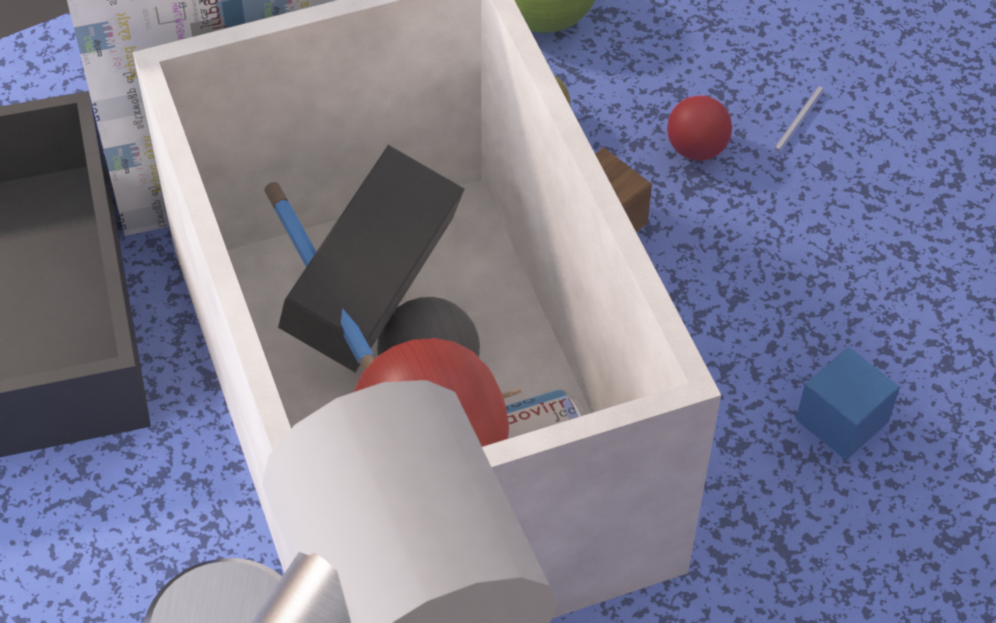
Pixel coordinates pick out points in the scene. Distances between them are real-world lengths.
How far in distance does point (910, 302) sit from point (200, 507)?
16.71 inches

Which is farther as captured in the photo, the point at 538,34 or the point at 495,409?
the point at 538,34

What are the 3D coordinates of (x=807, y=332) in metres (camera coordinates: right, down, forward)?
(0.178, 0.012, 1.088)

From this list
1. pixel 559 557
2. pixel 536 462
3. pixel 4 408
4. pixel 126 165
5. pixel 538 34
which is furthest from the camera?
pixel 538 34

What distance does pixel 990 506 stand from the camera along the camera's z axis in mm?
1021

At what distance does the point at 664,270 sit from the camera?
1.114 meters

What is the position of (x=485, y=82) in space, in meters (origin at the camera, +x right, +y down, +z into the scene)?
(-0.007, -0.130, 1.069)

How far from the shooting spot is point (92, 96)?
40.42 inches

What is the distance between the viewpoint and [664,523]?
3.085 ft

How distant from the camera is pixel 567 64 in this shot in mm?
1211

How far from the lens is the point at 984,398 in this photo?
1.062 meters

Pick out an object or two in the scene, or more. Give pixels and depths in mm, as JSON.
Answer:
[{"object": "ball", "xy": [699, 128], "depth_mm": 1133}]

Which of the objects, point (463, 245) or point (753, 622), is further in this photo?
point (463, 245)

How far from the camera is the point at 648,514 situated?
0.926m

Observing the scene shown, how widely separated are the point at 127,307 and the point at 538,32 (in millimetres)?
335

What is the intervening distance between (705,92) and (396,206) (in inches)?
10.72

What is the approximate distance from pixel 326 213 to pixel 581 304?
0.642ft

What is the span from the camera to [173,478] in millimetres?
1028
